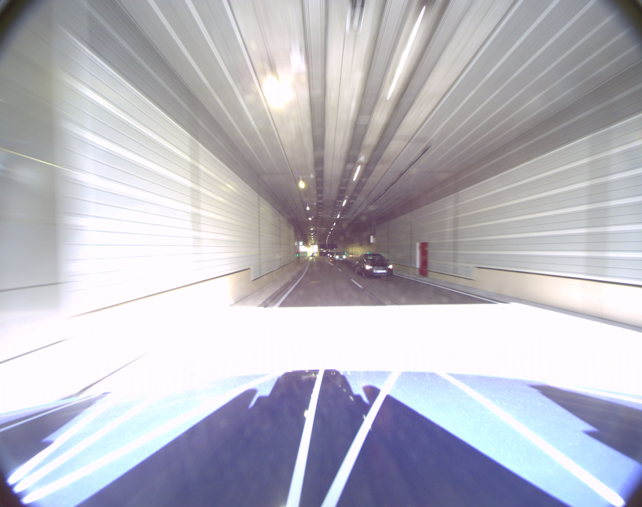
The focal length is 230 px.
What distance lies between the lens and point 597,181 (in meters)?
4.64

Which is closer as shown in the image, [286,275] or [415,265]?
[415,265]

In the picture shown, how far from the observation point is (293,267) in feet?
72.3

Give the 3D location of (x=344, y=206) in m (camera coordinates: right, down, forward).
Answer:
(1.67, -3.63, 16.68)

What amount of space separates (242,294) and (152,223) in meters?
4.49

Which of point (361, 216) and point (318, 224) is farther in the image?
point (318, 224)

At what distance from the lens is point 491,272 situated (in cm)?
759

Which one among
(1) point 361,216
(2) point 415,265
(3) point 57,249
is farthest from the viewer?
(1) point 361,216

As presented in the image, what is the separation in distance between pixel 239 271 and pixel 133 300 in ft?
13.8

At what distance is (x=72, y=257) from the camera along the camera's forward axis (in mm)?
2486

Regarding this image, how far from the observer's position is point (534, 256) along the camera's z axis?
6.05 m

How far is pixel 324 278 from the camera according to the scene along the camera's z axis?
14.7 meters

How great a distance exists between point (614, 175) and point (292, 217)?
19.0 meters

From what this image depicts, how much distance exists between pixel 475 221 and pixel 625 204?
4205 mm

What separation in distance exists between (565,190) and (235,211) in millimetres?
8608

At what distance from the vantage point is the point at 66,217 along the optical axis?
96.1 inches

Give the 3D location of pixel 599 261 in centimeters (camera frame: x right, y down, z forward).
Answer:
(563, 11, 457)

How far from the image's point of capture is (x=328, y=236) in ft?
158

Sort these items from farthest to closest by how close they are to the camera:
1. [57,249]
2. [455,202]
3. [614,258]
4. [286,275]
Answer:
1. [286,275]
2. [455,202]
3. [614,258]
4. [57,249]

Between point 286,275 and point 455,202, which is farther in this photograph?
point 286,275

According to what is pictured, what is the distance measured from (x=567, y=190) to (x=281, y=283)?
36.4 feet

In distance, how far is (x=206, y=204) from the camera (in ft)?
17.6

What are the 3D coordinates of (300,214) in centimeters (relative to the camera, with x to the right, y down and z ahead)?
(-191, -356, 1942)
